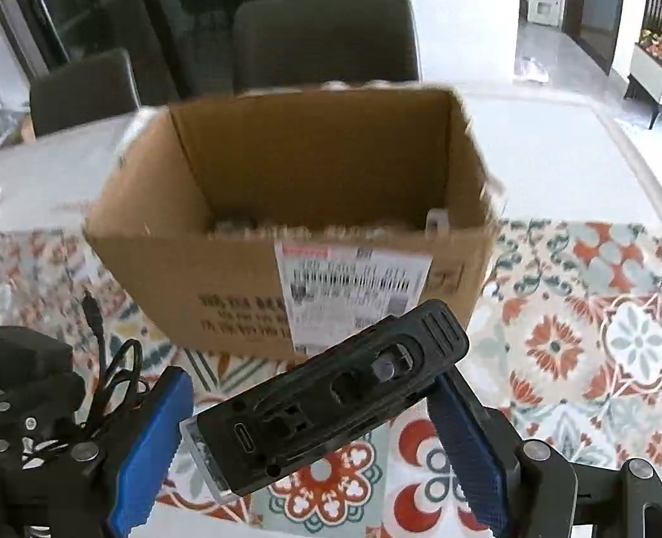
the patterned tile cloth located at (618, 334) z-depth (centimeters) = 27.8
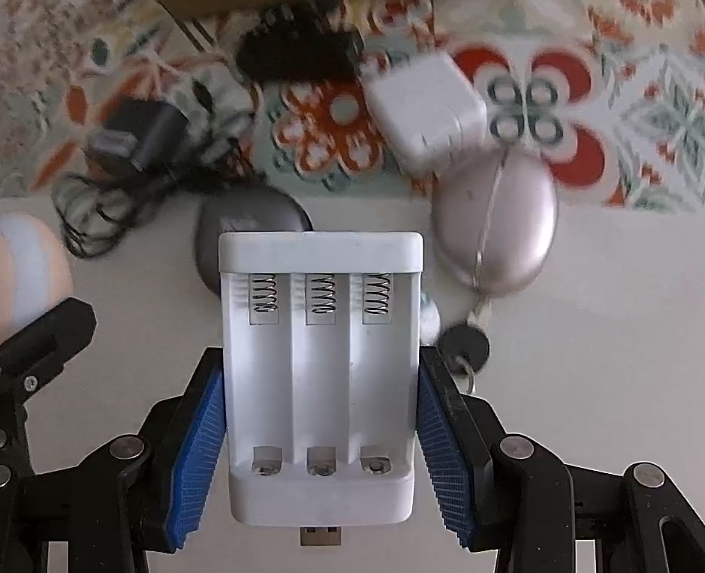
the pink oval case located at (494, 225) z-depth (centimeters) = 16.7
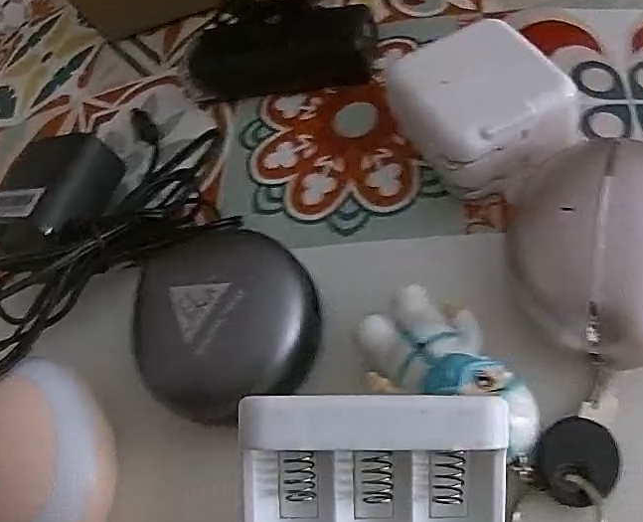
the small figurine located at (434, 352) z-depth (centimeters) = 14.1
